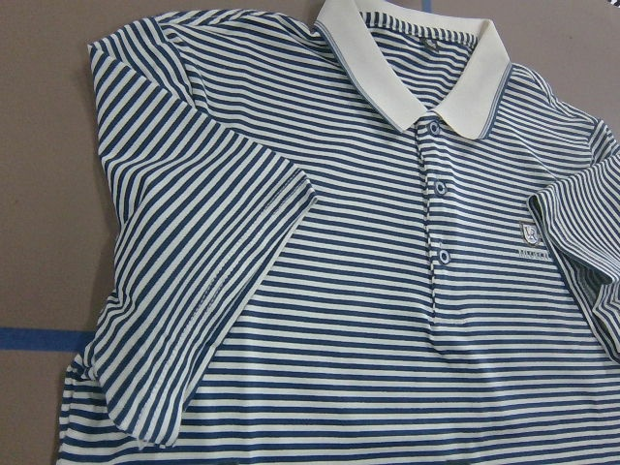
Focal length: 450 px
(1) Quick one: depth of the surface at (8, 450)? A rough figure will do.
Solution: The surface at (8, 450) sits about 195mm away.
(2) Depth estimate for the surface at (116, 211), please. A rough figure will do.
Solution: Depth: 236mm.
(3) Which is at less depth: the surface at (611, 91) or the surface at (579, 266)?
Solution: The surface at (579, 266) is in front.
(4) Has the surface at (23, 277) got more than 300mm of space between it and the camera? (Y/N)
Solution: N.
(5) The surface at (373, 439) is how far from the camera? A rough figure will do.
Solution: Somewhere near 260mm.
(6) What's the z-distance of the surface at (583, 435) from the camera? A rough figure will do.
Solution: Somewhere near 324mm.
